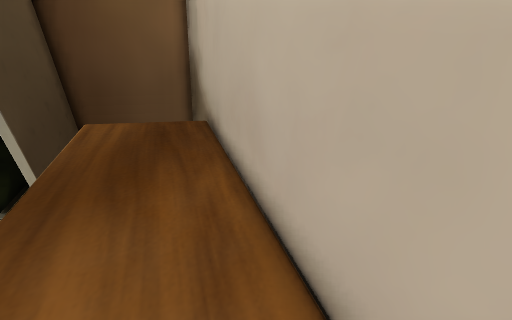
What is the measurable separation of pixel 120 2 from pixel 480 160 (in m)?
0.778

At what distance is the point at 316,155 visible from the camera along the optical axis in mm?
132

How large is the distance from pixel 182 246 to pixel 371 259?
0.146 meters

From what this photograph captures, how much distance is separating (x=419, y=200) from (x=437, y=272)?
0.028 metres

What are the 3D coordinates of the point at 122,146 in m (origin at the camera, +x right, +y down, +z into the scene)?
(-0.219, -0.022, 0.320)

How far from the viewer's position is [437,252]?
7.5cm

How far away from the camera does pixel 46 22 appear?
49.9 cm

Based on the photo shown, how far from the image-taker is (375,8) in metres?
0.086

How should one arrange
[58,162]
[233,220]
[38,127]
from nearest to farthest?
[233,220]
[58,162]
[38,127]

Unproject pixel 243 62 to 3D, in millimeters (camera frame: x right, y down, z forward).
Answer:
(-15, -116, 231)

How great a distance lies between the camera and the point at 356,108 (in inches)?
3.95

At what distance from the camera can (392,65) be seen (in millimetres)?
82

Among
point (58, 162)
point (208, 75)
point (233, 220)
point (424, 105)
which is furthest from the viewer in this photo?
point (208, 75)

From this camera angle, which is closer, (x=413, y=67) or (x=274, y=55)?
(x=413, y=67)

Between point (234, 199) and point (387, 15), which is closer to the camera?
point (387, 15)

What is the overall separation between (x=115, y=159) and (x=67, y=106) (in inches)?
19.46

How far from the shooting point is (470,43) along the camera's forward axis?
0.061 metres

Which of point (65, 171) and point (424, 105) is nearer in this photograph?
point (424, 105)

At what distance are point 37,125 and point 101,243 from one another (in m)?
0.475

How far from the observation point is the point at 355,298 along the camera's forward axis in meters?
0.115

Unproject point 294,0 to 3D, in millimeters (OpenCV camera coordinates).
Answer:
(27, -111, 135)

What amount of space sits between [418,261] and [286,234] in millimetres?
112

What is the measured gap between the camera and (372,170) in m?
0.096
